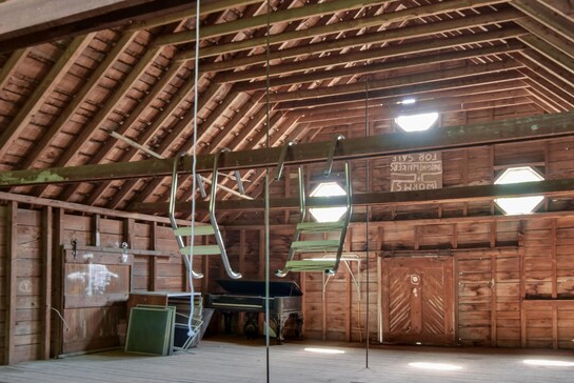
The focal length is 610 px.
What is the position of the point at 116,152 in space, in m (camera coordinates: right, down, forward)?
(-2.52, -0.58, 8.92)

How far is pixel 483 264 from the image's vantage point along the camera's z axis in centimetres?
1099

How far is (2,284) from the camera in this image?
27.0ft

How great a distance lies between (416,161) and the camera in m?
11.5

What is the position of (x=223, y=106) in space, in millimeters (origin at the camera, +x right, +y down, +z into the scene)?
(-966, -1294, 9277)

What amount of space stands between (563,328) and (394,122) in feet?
15.4

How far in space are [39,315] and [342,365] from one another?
14.6 feet

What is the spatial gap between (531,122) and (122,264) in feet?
24.0

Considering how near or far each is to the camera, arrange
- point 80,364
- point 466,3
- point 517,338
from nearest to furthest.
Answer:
point 466,3 < point 80,364 < point 517,338

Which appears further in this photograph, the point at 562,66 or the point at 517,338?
the point at 517,338

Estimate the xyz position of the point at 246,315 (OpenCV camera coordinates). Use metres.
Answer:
(-0.80, 2.46, 12.05)

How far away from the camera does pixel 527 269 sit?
10670 mm

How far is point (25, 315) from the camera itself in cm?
854

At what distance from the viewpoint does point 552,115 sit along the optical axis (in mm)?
5038

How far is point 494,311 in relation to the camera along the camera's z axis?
10.8 m

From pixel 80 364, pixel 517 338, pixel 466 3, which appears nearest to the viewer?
pixel 466 3

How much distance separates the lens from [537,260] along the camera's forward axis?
1063 centimetres

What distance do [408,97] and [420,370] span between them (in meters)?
4.74

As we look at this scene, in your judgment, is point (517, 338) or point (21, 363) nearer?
point (21, 363)

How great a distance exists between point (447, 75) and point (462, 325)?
4688 millimetres

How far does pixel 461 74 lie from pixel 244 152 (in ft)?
14.5

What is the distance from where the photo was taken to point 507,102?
1082 cm
